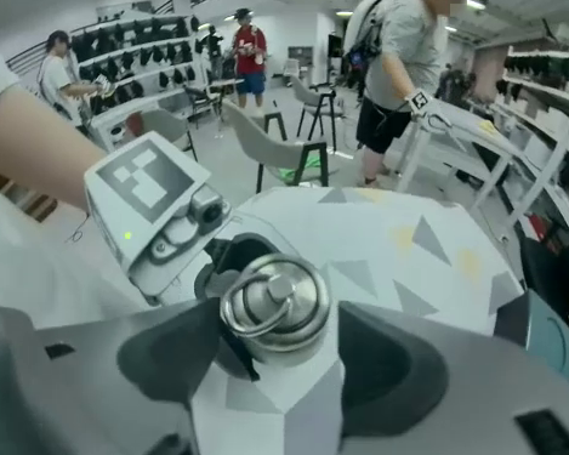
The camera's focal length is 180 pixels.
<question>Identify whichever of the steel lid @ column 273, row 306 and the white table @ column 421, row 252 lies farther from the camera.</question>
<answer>the white table</answer>
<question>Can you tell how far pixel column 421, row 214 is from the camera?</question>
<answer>approx. 12.2 inches</answer>
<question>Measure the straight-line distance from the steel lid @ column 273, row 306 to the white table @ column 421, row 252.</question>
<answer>approx. 11.1 inches</answer>
